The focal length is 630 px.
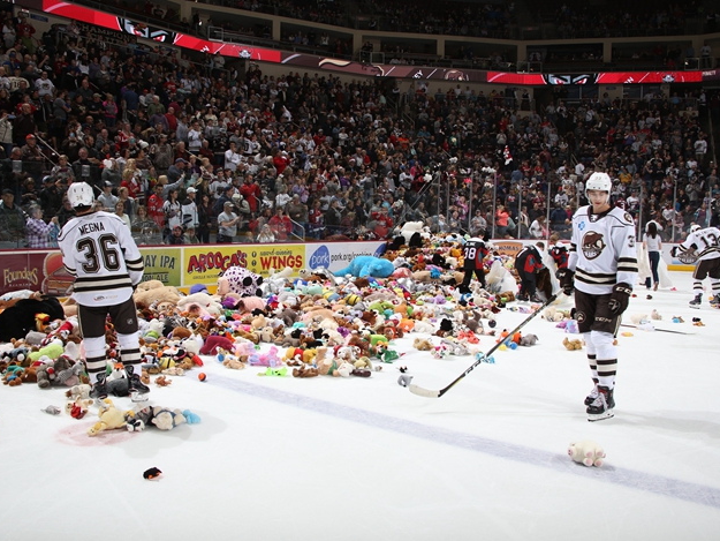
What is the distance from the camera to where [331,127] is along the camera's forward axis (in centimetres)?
2137

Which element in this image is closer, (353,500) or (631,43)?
(353,500)

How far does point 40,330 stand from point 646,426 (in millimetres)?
6140

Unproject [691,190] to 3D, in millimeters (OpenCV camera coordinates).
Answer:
(8915, -2137, 16920)

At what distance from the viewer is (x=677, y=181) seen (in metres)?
17.2

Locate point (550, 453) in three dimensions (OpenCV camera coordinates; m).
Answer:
(1.20, 1.15, 3.96)

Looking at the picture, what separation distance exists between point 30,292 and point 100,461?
5599 mm

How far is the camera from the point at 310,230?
13107 millimetres

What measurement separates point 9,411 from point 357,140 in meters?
17.6

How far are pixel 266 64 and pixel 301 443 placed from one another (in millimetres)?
23875

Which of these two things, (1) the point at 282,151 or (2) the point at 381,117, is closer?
(1) the point at 282,151

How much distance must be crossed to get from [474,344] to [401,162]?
14391 mm

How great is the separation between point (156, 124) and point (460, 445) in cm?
1248

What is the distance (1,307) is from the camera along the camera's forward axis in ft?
24.7

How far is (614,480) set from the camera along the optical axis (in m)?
3.57

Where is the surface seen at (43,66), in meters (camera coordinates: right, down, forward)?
(-6.90, -4.44, 13.56)

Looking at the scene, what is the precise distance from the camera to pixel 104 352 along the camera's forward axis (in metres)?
4.87

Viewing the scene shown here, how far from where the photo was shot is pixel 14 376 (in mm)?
5458

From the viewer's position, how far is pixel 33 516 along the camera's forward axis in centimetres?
302

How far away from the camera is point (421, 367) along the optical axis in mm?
6288

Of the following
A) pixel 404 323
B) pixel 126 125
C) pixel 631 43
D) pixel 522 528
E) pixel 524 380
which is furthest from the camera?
pixel 631 43

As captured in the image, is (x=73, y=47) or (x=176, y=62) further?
(x=176, y=62)

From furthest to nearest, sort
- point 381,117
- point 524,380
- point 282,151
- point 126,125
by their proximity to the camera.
point 381,117 > point 282,151 > point 126,125 > point 524,380
